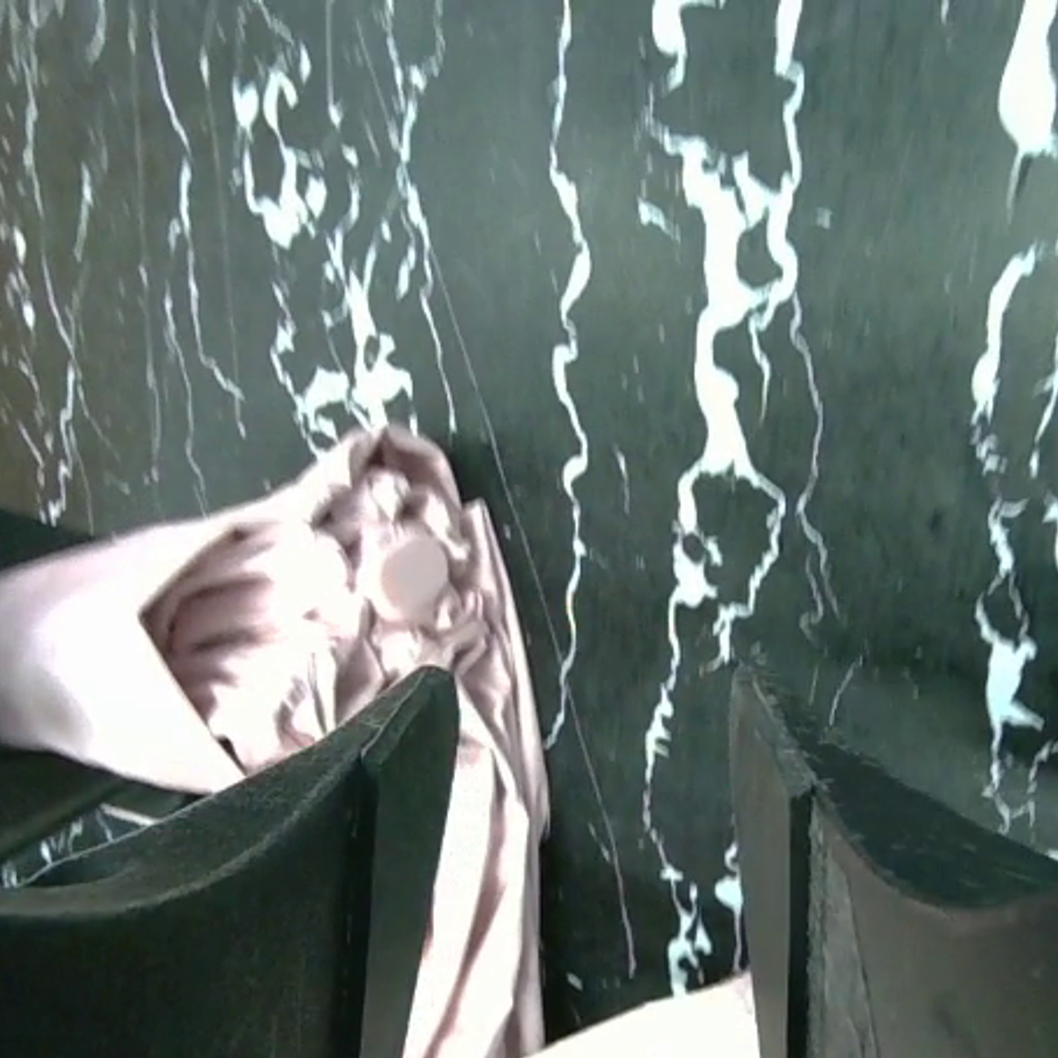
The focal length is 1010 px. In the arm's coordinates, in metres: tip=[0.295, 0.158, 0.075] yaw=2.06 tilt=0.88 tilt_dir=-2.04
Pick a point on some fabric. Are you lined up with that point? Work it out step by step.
Fabric: at (168, 653)
Where the gripper would land, going straight down: (778, 608)
Gap right in the image ≈ -0.091 m
Gap up in the image ≈ -0.006 m
Image right, in the arm's axes = (cos(yaw), sin(yaw)) = (cos(2.06), sin(2.06)) = (-0.470, 0.883)
Image up, in the arm's axes = (-sin(yaw), cos(yaw)) = (-0.883, -0.470)
Move = gap right × image right + gap up × image up = -0.091 × (-0.470, 0.883) + (-0.006) × (-0.883, -0.470) = (0.048, -0.078) m
New position = tip + move = (0.295, 0.158) + (0.048, -0.078) = (0.343, 0.080) m
Length of the move = √(0.048² + (-0.078)²) = 0.092 m
Lined up (within 0.02 m)? 0.092 ≥ 0.02, so no
